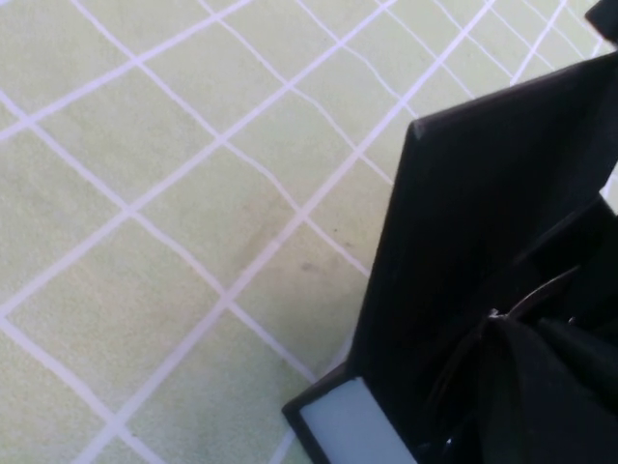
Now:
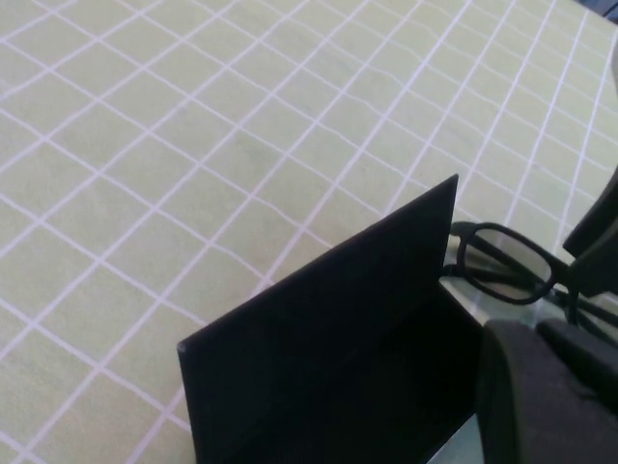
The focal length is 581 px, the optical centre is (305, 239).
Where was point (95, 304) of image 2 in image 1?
[124, 121]
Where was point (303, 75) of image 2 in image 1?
out of view
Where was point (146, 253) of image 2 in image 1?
[201, 73]
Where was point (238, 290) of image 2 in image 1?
[323, 156]
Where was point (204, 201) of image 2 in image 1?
[279, 30]
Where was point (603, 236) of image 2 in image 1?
out of view
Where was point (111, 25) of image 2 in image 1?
out of view
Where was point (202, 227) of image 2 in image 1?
[277, 62]
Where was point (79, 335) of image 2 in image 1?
[98, 159]
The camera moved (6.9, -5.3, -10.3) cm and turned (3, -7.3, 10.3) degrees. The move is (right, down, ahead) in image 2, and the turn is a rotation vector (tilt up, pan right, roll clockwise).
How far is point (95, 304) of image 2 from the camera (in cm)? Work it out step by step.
Match in image 1: (124, 121)
Lens distortion: small
With the camera's turn undone = (124, 121) rotated by (-3, 7.3, -10.3) degrees = (189, 182)
Parallax in y = 182 - 304 = -122 px
Pixels from centre = 182 - 239 = -57 px
Depth = (focal length * move down - pixels from centre * move ahead) / parallax = (581 * (-5.3) - (-57) * (-10.3)) / (-122) = (-3079.3 - 587.1) / (-122) = -3666.4 / (-122) = 30.1 cm
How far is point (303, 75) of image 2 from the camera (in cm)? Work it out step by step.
Match in image 1: out of view, so can't triangulate
Estimated depth ~ 46.0 cm
